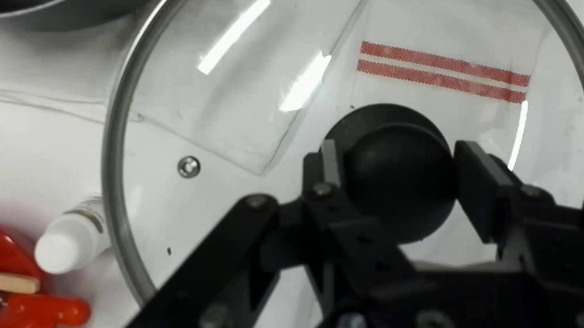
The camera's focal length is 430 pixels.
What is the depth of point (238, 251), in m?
0.098
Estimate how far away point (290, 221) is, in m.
0.119
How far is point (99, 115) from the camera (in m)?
0.338
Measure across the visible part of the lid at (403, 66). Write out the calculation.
True size ≈ 24.1 cm
Opposite edges: (105, 133), (581, 27)
Size in pixels = sqrt((581 - 105)^2 + (133 - 27)^2) = 488 px
